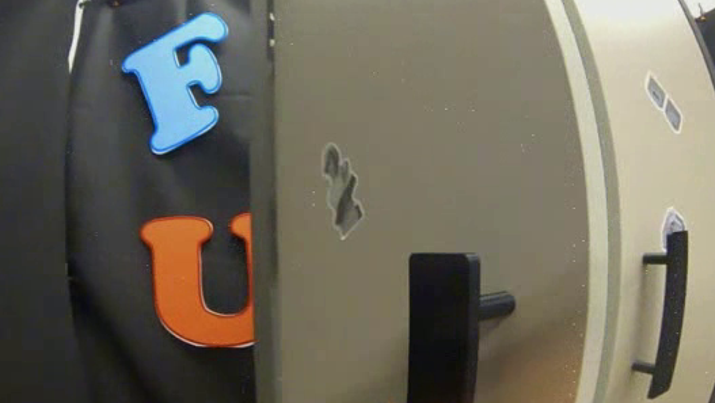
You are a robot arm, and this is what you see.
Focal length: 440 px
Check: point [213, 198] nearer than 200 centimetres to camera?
Yep.
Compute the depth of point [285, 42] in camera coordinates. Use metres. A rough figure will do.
~0.33 metres.
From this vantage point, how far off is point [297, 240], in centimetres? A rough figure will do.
~31 centimetres.
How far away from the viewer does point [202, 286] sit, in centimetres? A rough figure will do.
~86 centimetres.
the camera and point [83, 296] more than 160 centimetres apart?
Nope.
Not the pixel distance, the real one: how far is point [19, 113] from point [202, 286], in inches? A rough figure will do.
~22 inches.
